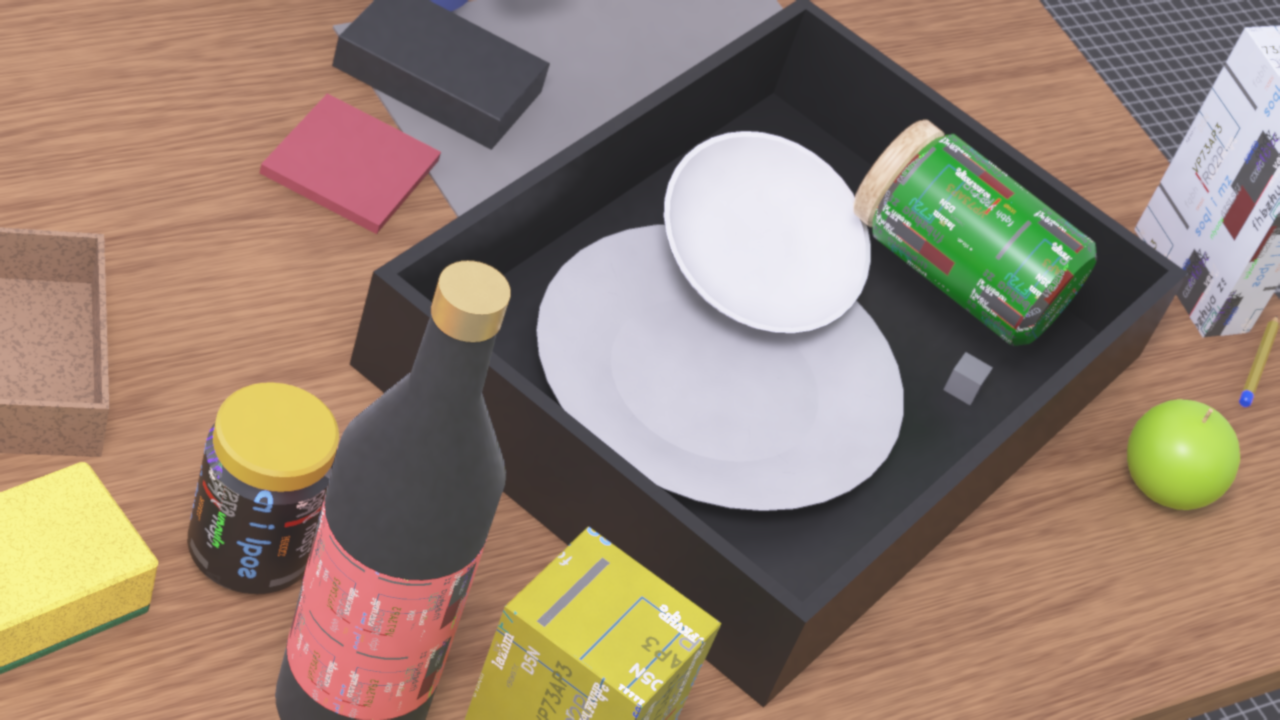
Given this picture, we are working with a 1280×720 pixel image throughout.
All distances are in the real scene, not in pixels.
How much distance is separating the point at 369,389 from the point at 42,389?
0.581 ft

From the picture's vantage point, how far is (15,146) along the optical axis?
1.481 meters

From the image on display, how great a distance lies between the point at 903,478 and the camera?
147.5cm

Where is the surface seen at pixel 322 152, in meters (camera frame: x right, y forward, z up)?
(-0.187, 1.528, 0.122)

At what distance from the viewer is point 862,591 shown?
1.358m

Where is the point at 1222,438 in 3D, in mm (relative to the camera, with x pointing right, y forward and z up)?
(335, 1487, -45)

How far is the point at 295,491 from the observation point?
1257 mm

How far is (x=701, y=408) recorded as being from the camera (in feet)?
4.810

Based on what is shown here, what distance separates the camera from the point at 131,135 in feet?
4.957

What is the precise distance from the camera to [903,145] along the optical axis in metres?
1.495

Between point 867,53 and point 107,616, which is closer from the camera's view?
point 107,616

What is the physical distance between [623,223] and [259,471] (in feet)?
1.267

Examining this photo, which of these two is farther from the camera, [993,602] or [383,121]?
[383,121]

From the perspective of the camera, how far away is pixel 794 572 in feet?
4.615

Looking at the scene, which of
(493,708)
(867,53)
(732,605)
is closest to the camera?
(493,708)

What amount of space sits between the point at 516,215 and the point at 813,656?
0.304 metres

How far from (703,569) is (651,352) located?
20.1 cm
